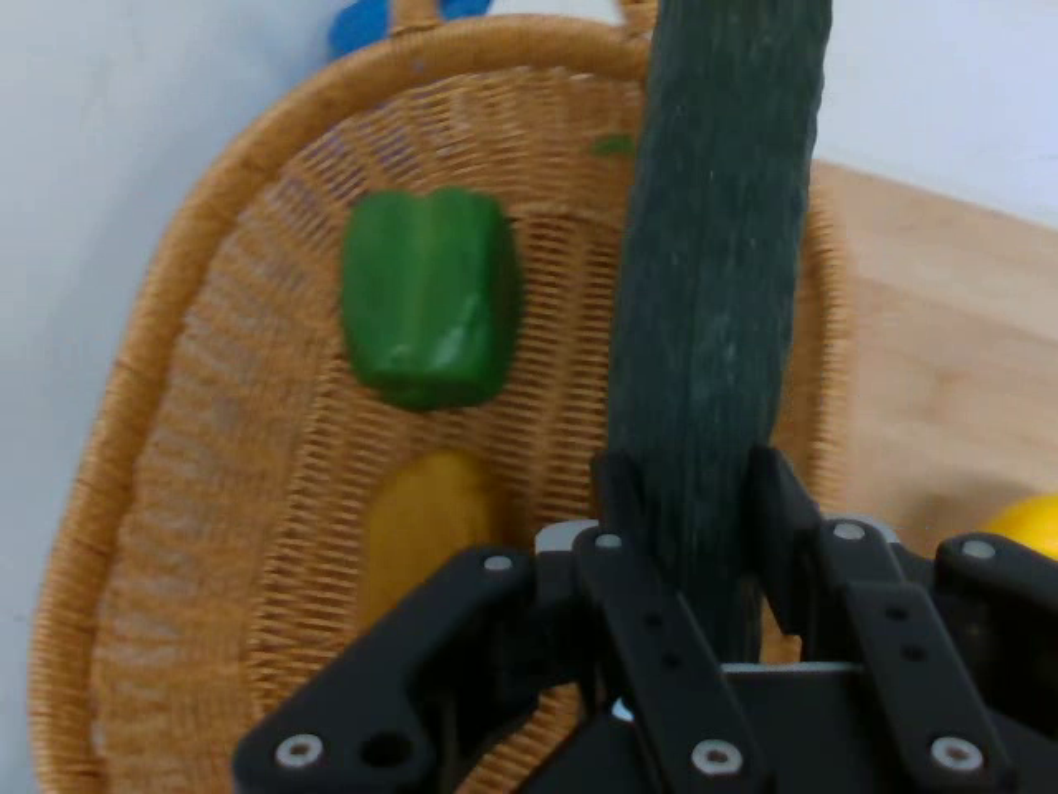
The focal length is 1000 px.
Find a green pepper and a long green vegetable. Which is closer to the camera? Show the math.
Green pepper: at (432, 277), depth ≈ 35.0 cm
Long green vegetable: at (703, 321), depth ≈ 18.7 cm
Compare the depths: 18.7 < 35.0
Closer: long green vegetable
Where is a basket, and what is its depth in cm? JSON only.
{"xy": [200, 594], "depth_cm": 37.3}
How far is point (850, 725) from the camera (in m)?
0.109
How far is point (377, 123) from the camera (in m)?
0.389
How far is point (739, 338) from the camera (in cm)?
18.7
